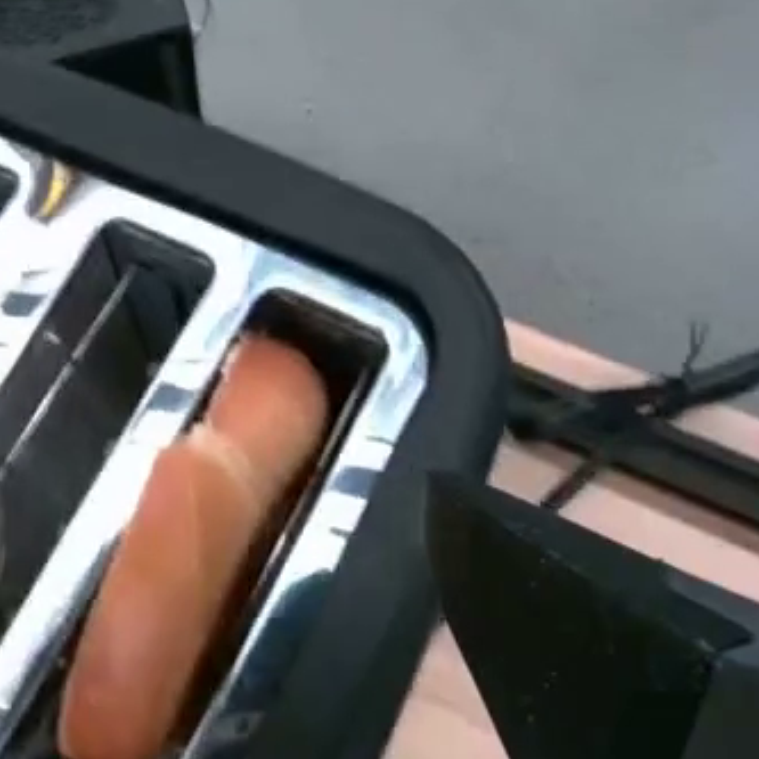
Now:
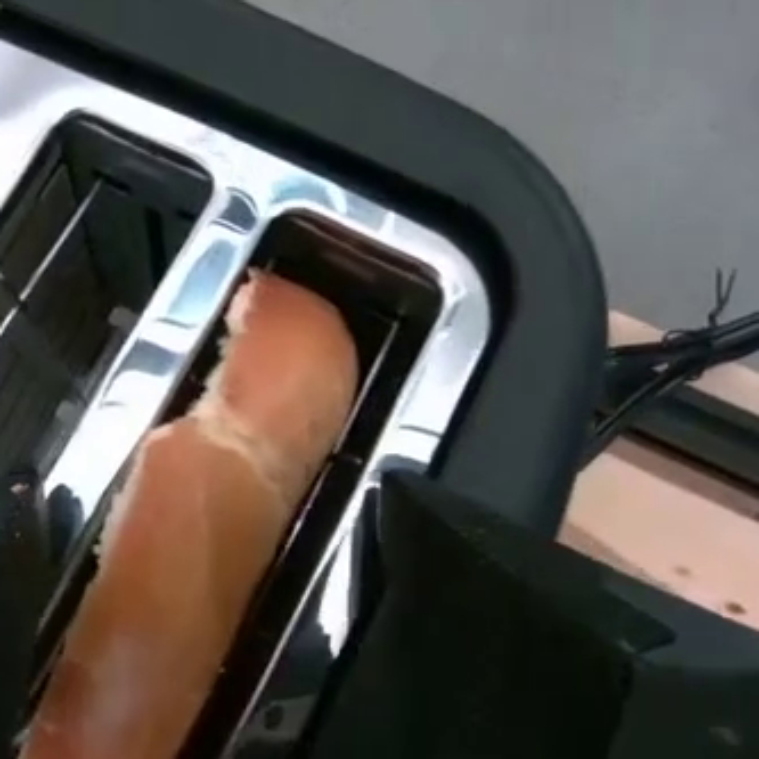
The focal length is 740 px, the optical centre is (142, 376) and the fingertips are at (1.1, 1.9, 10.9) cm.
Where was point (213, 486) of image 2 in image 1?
[200, 489]
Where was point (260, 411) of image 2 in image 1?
[240, 436]
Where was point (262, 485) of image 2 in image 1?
[238, 489]
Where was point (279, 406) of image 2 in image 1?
[254, 432]
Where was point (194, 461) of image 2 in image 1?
[188, 471]
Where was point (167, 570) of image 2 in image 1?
[165, 549]
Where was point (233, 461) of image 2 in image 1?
[216, 471]
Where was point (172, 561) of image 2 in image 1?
[169, 542]
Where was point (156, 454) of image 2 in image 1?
[160, 467]
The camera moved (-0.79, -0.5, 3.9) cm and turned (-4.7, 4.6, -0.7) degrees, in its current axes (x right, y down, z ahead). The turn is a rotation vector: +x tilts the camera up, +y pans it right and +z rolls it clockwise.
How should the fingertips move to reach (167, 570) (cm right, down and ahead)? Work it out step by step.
In image 1: (165, 549)
Lens distortion: small
Without the rotation = (165, 549) rotated by (4.7, -4.6, 0.7) degrees = (104, 486)
Disparity in y = 486 - 570 = -84 px
Pixels from centre = 486 - 376 = 110 px
Depth = (focal length * move down - pixels from centre * move ahead) / disparity = (740 * (-0.5) - 110 * 3.9) / (-84) = (-370 - 429) / (-84) = -799 / (-84) = 9.5 cm
Right of the camera = (x - centre x) * depth / focal length = (167 - 142) * 9.5 / 740 = 0.3 cm
Down from the camera = (y - centre y) * depth / focal length = (570 - 376) * 9.5 / 740 = 2.5 cm
From the fingertips = (right, down, depth) - fingertips = (0.3, 2.5, 9.5) - (1.1, 1.9, 10.9) = (-0.8, 0.6, -1.4) cm
Between the fingers? yes
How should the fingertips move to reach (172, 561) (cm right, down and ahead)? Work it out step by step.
In image 1: (169, 542)
Lens distortion: small
Without the rotation = (169, 542) rotated by (4.7, -4.6, 0.7) degrees = (108, 479)
Disparity in y = 479 - 561 = -82 px
Pixels from centre = 479 - 376 = 103 px
Depth = (focal length * move down - pixels from centre * move ahead) / disparity = (740 * (-0.5) - 103 * 3.9) / (-82) = (-370 - 401.7) / (-82) = -771.7 / (-82) = 9.4 cm
Right of the camera = (x - centre x) * depth / focal length = (172 - 142) * 9.4 / 740 = 0.4 cm
Down from the camera = (y - centre y) * depth / focal length = (561 - 376) * 9.4 / 740 = 2.4 cm
From the fingertips = (right, down, depth) - fingertips = (0.4, 2.4, 9.4) - (1.1, 1.9, 10.9) = (-0.7, 0.5, -1.5) cm
Between the fingers? yes
